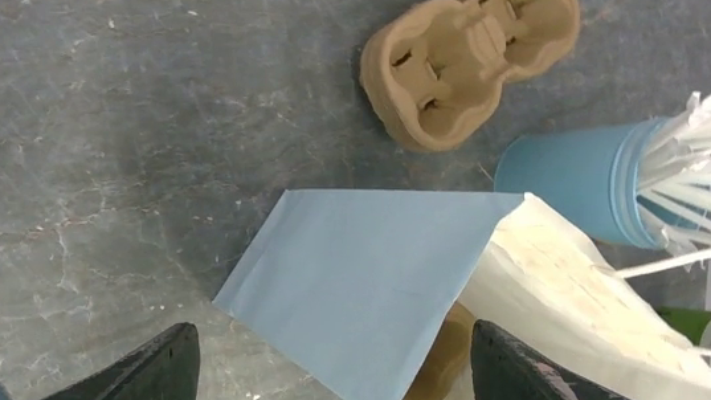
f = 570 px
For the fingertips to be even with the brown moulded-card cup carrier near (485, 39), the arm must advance 351 millimeters.
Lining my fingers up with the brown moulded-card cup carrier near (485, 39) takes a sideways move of 122 millimeters to the right.
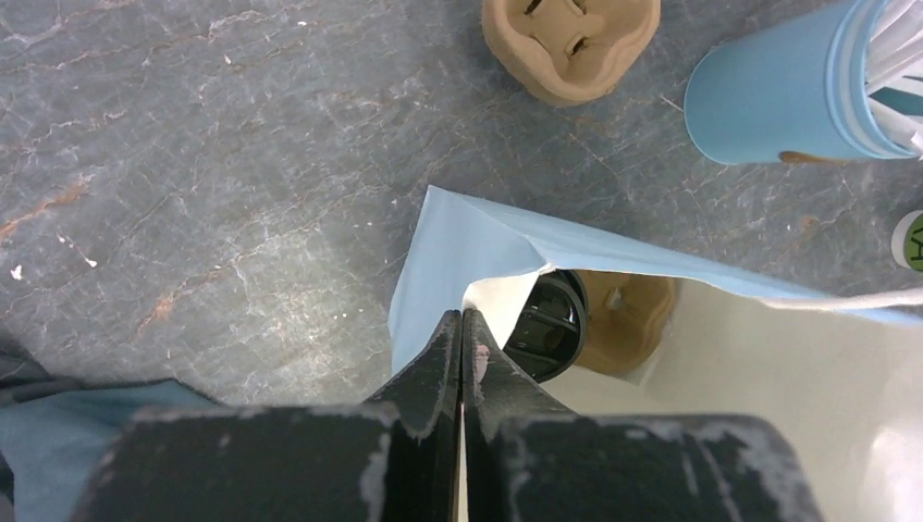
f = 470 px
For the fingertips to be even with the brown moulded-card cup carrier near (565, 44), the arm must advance 267 millimeters.
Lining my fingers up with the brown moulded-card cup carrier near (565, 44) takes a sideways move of 76 millimeters to the right.
